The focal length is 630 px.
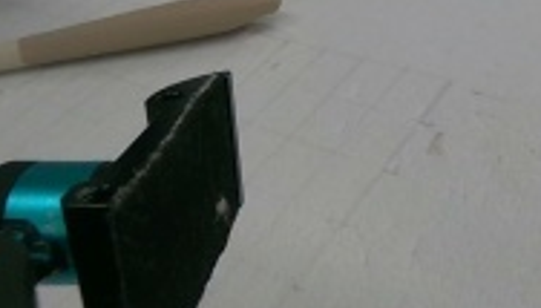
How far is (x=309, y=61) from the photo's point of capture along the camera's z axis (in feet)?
0.832

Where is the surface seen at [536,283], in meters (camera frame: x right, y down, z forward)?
(0.068, 0.034, 0.156)

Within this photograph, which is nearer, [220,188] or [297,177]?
[220,188]

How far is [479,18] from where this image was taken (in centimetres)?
24.4

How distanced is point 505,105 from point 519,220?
5.0 centimetres

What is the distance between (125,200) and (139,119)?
0.189 meters

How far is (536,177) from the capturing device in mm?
179

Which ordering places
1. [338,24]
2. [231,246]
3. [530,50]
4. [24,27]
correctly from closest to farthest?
[231,246] → [530,50] → [338,24] → [24,27]

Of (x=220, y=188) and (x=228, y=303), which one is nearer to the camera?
(x=220, y=188)

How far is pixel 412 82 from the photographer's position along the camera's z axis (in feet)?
0.744

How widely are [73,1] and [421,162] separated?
9.16 inches

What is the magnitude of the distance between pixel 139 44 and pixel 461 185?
6.39 inches

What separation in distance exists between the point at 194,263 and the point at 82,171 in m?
0.018

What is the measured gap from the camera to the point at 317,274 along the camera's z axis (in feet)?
0.588

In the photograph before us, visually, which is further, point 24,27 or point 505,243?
point 24,27

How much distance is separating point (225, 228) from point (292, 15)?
0.199m

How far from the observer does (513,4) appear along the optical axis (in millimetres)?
244

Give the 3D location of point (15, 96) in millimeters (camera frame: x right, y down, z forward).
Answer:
(-107, -26, 292)

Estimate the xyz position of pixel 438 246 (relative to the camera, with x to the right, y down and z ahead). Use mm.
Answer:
(47, 26, 173)

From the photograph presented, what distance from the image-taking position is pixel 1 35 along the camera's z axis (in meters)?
0.341

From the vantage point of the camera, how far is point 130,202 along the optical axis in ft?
0.236

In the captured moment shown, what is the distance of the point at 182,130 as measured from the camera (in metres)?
0.085

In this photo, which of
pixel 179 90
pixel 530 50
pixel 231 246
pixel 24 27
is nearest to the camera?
pixel 179 90
